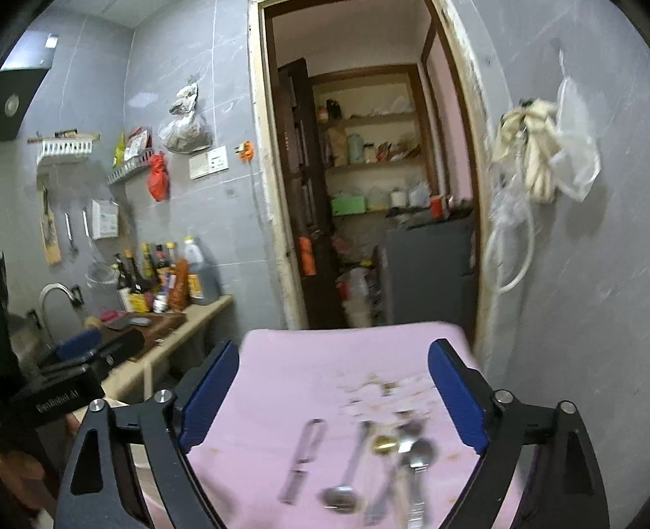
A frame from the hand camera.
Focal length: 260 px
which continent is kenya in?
africa
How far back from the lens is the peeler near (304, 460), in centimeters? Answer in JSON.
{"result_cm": 27.1}
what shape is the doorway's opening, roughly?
a tall rectangle
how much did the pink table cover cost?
can't tell from a photo
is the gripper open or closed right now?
it's open
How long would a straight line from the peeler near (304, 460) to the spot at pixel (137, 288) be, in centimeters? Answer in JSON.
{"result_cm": 89.0}
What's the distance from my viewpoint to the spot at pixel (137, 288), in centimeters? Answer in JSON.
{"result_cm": 80.7}
